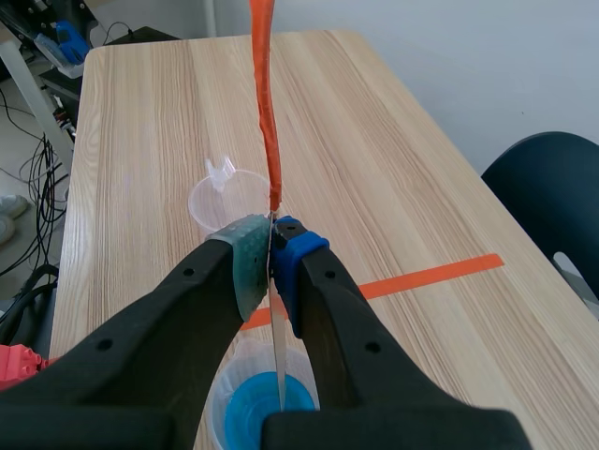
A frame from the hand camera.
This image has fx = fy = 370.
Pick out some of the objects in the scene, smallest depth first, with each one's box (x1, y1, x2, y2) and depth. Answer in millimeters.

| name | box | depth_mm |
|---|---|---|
| red plastic part | [0, 345, 44, 390] | 328 |
| clear plastic cup | [208, 338, 319, 450] | 334 |
| blue round lid | [225, 371, 314, 450] | 336 |
| clear plastic cup | [188, 157, 270, 234] | 431 |
| orange tape strip | [241, 254, 504, 330] | 437 |
| dark chair | [482, 132, 599, 297] | 542 |

